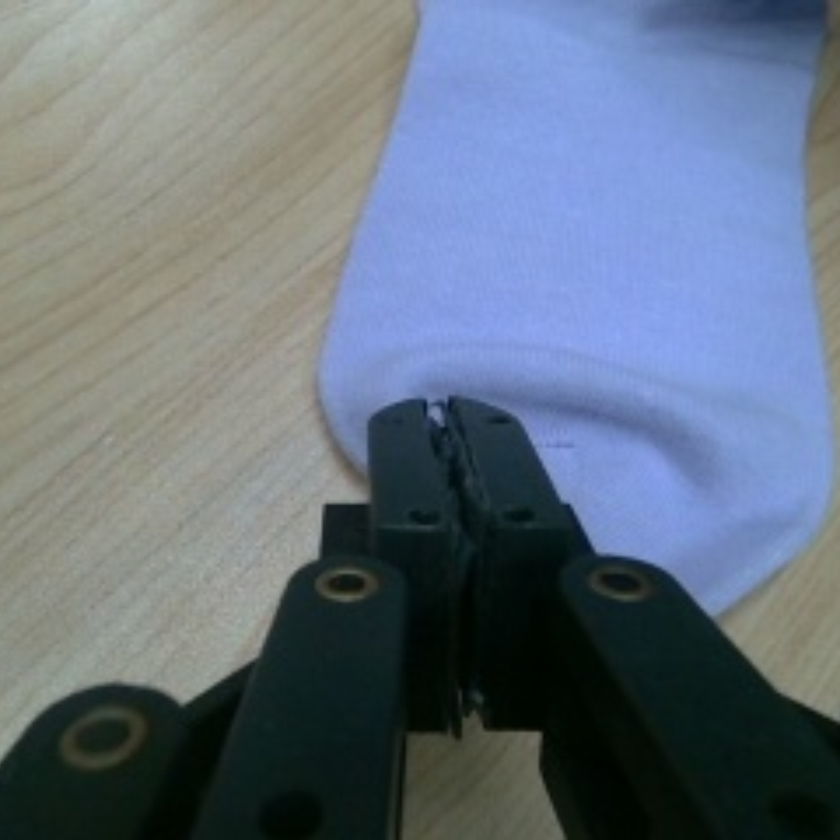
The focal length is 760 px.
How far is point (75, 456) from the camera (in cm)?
11.3
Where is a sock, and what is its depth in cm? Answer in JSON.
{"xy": [582, 288], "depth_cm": 13.2}
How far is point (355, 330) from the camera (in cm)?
12.5
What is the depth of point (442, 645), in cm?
7.6
